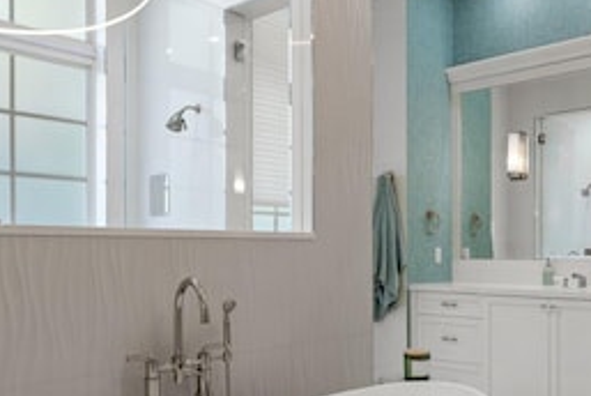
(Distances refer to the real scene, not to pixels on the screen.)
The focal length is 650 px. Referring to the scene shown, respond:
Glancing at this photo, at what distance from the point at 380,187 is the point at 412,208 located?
0.27m

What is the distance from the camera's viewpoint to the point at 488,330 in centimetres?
372

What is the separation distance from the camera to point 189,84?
9.70 ft

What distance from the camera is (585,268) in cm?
383

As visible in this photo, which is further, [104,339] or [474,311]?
[474,311]

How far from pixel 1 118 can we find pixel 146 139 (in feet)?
1.97

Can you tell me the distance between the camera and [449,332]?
12.9 ft

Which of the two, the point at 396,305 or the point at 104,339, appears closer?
the point at 104,339

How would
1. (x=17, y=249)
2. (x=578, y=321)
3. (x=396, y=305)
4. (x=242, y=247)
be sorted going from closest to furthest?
(x=17, y=249), (x=242, y=247), (x=578, y=321), (x=396, y=305)

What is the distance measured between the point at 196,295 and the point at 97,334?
14.1 inches

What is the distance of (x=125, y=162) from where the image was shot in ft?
8.41

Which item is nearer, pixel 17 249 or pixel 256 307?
pixel 17 249

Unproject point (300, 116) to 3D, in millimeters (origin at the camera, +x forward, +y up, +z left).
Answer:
(2751, 329, -34)

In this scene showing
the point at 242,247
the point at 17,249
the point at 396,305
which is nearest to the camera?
the point at 17,249

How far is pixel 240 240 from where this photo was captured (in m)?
2.44

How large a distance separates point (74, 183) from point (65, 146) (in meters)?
0.16

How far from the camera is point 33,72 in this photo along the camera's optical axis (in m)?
2.44

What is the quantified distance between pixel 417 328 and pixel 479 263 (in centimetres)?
68

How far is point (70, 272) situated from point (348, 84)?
1.42 m

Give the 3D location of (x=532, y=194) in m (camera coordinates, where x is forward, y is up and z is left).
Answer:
(4.19, 0.02, -1.58)

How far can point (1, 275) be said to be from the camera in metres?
1.88

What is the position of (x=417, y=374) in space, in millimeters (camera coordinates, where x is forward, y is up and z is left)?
(2818, -786, -550)

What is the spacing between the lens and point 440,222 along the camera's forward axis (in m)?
4.47
